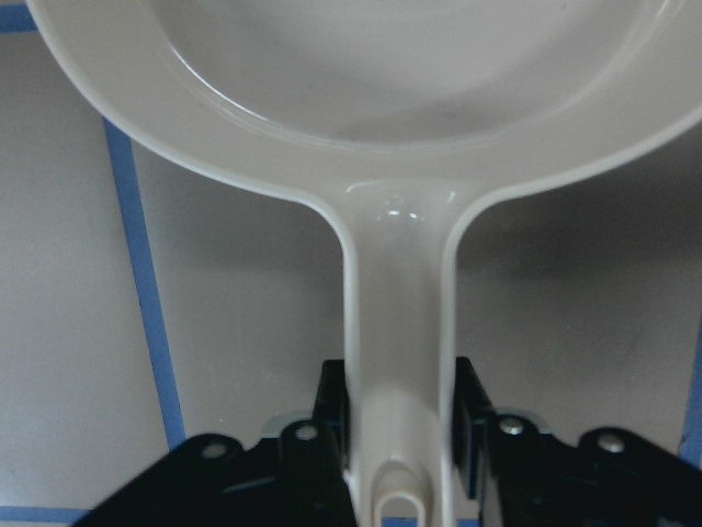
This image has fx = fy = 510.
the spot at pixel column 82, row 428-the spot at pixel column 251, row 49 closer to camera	the spot at pixel column 251, row 49
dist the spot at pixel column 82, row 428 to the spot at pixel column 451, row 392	19.8 cm
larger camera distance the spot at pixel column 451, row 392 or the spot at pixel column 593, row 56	the spot at pixel column 593, row 56
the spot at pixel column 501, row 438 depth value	10.6 cm
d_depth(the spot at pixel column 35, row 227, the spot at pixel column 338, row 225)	7.3 cm
